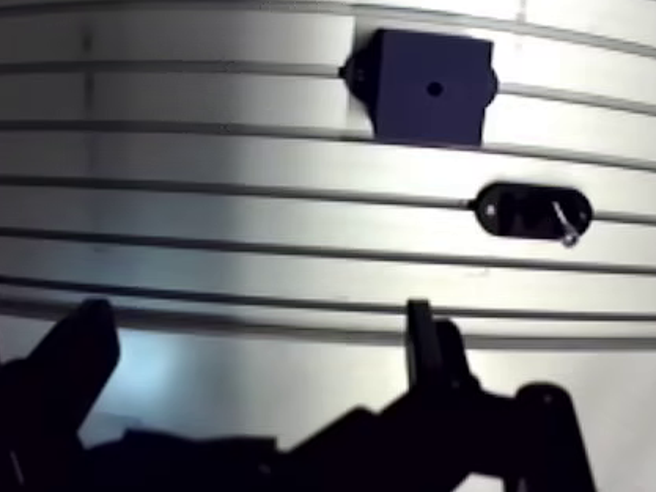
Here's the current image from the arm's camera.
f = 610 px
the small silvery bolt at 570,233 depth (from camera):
44.6 centimeters.
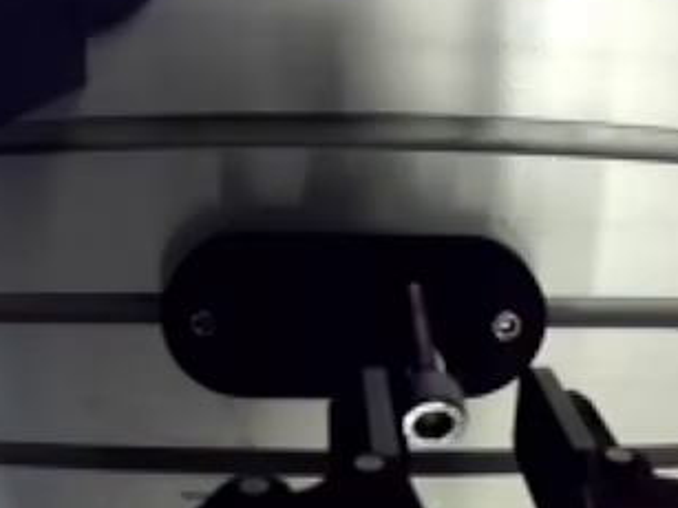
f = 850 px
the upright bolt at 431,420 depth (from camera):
18.9 centimeters.
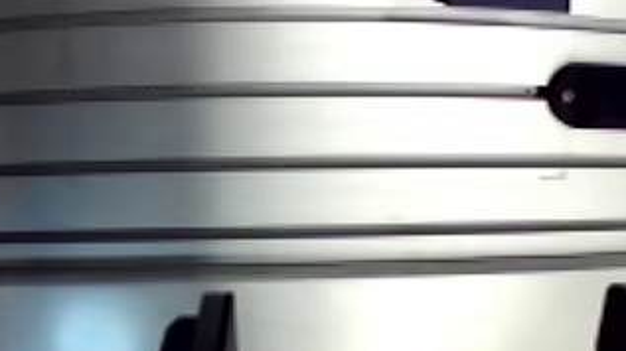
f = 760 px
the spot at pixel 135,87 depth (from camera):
48.3 centimeters.
